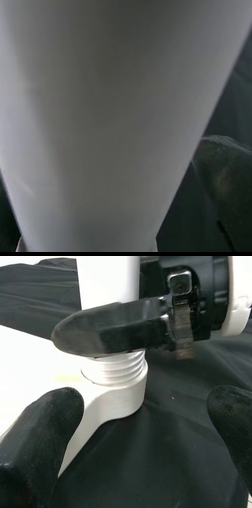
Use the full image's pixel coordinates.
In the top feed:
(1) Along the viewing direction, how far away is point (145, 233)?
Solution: 6.9 cm
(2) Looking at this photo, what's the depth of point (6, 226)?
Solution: 5.9 cm
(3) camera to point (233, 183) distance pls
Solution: 7.5 cm
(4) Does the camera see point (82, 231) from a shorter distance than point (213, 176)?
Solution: yes
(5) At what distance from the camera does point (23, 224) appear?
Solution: 6.3 cm
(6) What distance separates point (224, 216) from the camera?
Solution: 7.7 cm
